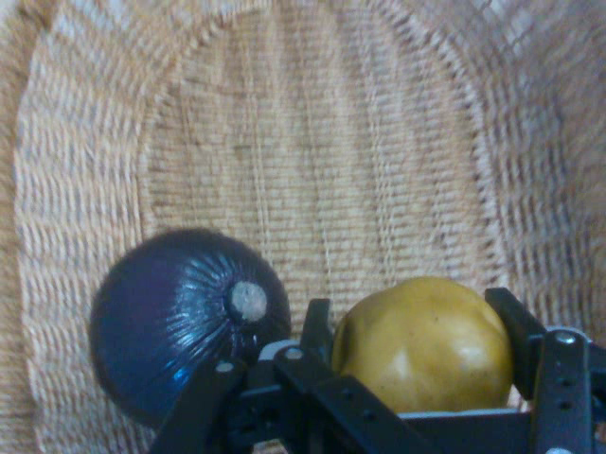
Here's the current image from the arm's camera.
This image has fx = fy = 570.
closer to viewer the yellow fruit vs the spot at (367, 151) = yellow fruit
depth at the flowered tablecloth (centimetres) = not in view
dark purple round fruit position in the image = (175, 321)
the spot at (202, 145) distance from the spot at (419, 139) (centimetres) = 10.8
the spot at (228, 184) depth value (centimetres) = 28.4
